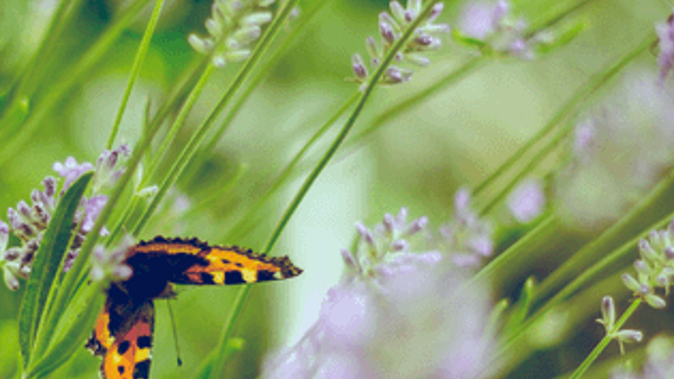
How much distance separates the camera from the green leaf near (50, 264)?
The distance between the camera and the green leaf near (50, 264) comes out to 0.160 m.
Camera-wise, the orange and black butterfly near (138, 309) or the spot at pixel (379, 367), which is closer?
The nearer to the camera, of the orange and black butterfly near (138, 309) and the spot at pixel (379, 367), is the spot at pixel (379, 367).
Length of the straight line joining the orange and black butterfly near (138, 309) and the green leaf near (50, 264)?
The green leaf near (50, 264) lies at a distance from the orange and black butterfly near (138, 309) of about 0.030 m.
